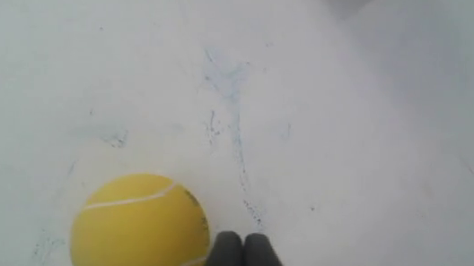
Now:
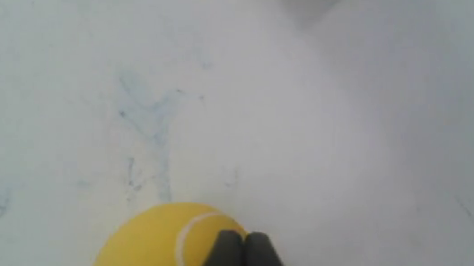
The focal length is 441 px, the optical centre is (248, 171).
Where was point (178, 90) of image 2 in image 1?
[248, 62]
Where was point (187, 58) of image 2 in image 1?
[255, 40]
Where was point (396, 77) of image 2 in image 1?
[411, 60]
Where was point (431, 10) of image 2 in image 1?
[438, 10]
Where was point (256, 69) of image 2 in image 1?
[305, 49]
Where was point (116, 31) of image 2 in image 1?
[205, 18]
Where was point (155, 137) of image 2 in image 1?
[230, 96]
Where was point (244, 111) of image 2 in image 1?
[296, 80]
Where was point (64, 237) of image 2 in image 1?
[163, 166]
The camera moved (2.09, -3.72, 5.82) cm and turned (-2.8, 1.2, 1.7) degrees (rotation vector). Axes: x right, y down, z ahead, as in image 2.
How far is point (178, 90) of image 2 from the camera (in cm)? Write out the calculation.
Match in image 1: (248, 62)
Lens distortion: small
Corrected for the turn = (248, 62) rotated by (2.8, -1.2, -1.7) degrees = (235, 39)
Disparity in x = 235 - 178 = 57 px
Pixels from centre = 235 - 248 = -13 px
Depth = (focal length × move right - pixels from centre × move ahead) / disparity = (441 × 2.09 - (-13) × 5.82) / 57 = (921.69 - (-75.66)) / 57 = 997.35 / 57 = 17.5 cm
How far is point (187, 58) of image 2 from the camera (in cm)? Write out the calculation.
Match in image 1: (255, 40)
Lens distortion: small
Corrected for the turn = (255, 40) rotated by (2.8, -1.2, -1.7) degrees = (242, 16)
Disparity in x = 242 - 187 = 55 px
Pixels from centre = 242 - 248 = -6 px
Depth = (focal length × move right - pixels from centre × move ahead) / disparity = (441 × 2.09 - (-6) × 5.82) / 55 = (921.69 - (-34.92)) / 55 = 956.61 / 55 = 17.4 cm
